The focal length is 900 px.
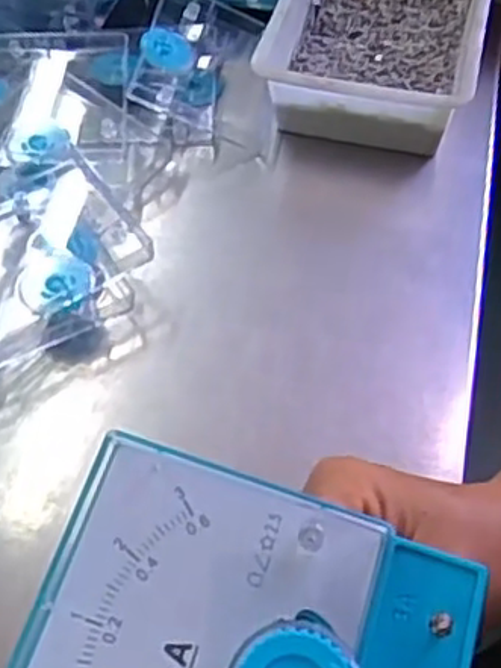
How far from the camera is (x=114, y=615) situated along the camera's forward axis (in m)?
0.249

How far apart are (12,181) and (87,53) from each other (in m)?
0.108

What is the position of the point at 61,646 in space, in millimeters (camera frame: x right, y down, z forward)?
(-50, 81, 245)

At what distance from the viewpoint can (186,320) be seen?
45.4 cm

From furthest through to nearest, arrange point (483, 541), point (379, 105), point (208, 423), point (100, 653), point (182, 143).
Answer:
1. point (182, 143)
2. point (379, 105)
3. point (208, 423)
4. point (483, 541)
5. point (100, 653)

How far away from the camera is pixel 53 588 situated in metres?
0.249

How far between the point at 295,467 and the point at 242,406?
0.039 metres

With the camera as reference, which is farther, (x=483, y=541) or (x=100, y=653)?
(x=483, y=541)

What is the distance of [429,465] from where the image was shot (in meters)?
0.410

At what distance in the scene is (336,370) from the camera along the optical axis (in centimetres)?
43.9

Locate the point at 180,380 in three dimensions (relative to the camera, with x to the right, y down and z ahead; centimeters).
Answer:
(-3.3, 2.2, 43.3)

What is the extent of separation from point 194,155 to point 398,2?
0.550 ft

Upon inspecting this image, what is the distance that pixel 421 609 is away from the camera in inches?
10.13

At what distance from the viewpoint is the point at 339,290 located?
0.465 m

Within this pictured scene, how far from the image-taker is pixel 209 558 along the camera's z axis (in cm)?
25.5

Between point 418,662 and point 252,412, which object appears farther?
point 252,412

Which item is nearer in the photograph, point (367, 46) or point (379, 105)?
point (379, 105)

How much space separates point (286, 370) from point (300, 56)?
0.676 ft

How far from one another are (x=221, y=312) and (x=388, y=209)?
0.401 feet

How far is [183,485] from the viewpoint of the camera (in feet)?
0.857

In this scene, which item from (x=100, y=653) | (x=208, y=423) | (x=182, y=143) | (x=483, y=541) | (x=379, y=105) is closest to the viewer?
(x=100, y=653)

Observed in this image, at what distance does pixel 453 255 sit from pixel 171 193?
0.552 ft

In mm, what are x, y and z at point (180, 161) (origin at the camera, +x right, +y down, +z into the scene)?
(-42, -105, 541)
